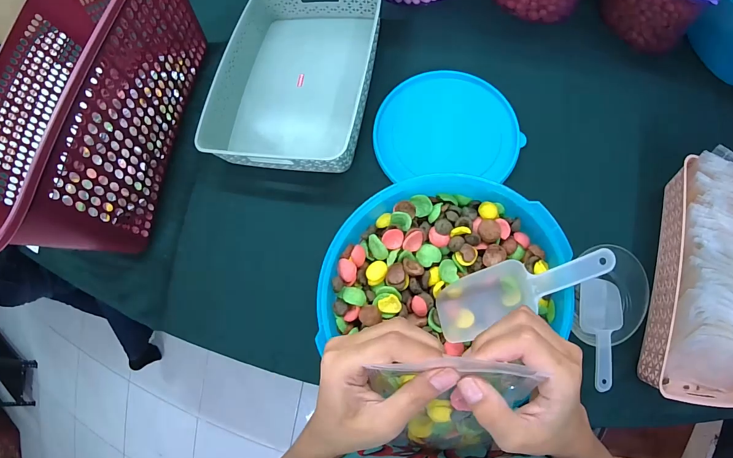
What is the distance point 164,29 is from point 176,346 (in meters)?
1.219

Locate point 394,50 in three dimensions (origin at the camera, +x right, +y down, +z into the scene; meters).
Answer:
(0.044, -0.286, 0.557)

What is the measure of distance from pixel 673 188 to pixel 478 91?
319 millimetres

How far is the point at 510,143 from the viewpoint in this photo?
475 mm

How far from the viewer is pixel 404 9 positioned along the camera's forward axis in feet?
1.848

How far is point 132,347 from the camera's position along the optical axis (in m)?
1.131

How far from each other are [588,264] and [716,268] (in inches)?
10.25

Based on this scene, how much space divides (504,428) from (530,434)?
0.016 metres

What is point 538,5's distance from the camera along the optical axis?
478mm

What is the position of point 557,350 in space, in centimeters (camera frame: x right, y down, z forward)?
(9.8, 6.4, 17.0)

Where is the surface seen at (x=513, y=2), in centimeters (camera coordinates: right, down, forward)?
(23.9, -36.7, 49.7)

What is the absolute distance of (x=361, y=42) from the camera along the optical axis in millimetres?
561

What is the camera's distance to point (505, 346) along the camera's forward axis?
6.94 inches

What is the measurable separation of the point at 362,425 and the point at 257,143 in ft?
1.470

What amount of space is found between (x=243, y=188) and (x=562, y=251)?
0.448m

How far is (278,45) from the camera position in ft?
1.929

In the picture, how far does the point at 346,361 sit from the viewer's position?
7.51 inches

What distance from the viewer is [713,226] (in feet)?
1.064
